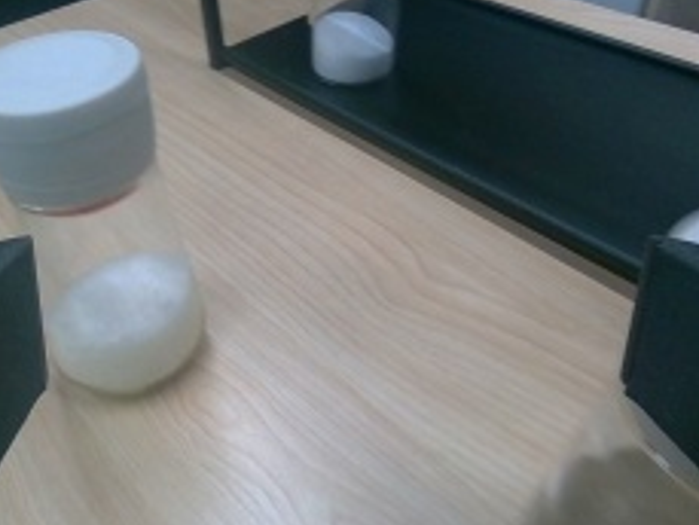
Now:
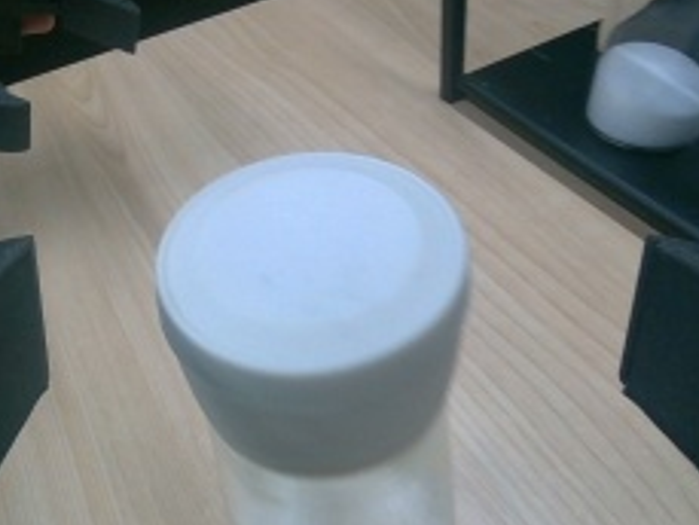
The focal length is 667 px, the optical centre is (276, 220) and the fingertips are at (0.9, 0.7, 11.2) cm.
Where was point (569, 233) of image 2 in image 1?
[299, 144]
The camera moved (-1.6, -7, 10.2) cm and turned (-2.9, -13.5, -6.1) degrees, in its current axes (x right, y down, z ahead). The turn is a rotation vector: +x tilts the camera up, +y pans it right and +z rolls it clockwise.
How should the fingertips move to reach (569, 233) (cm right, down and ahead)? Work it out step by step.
Same point in image 1: (299, 144)
Lens distortion: small
With the camera's turn undone = (299, 144) rotated by (2.9, 13.5, 6.1) degrees = (472, 118)
Shift in y = 118 - 233 = -115 px
Pixels from centre = 118 - 220 = -102 px
Depth = (focal length · move down - pixels from centre · move ahead) / shift = (667 · (-7) - (-102) · 10.2) / (-115) = (-4669 - (-1040.4)) / (-115) = -3628.6 / (-115) = 31.6 cm
Right of the camera = (x - centre x) · depth / focal length = (569 - 276) · 31.6 / 667 = 13.9 cm
Down from the camera = (y - centre y) · depth / focal length = (233 - 220) · 31.6 / 667 = 0.6 cm
From the fingertips = (right, down, depth) - fingertips = (13.9, 0.6, 31.6) - (0.9, 0.7, 11.2) = (13.0, -0.1, 20.4) cm
Between the fingers? no
